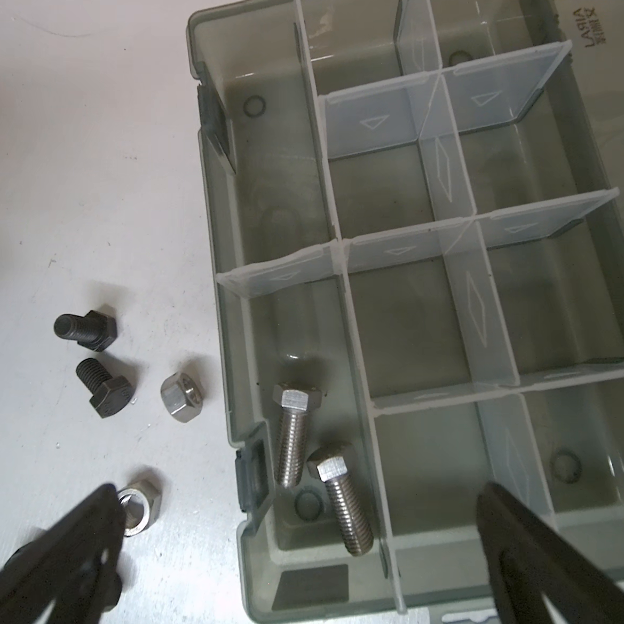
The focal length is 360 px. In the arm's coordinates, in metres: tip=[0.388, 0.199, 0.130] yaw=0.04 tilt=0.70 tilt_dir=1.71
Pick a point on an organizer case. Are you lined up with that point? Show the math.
Organizer case: pixel (221, 210)
Spot straight below the gripper: (312, 441)
Offset right in the image: about -0.049 m
Offset up in the image: about 0.121 m
Image right, in the arm's axes = (cos(yaw), sin(yaw)) = (cos(0.04), sin(0.04)) = (0.999, 0.040)
Image up, in the arm's axes = (-sin(yaw), cos(yaw)) = (-0.040, 0.999)
Move = offset right * image right + offset up * image up = -0.049 * (0.999, 0.040) + 0.121 * (-0.040, 0.999) = (-0.054, 0.119) m
Goal = tip + move = (0.388, 0.199) + (-0.054, 0.119) = (0.334, 0.318) m
Length of the move = sqrt((-0.054)^2 + 0.119^2) = 0.131 m
Lined up (within 0.02 m)? 0.131 >= 0.02, so no
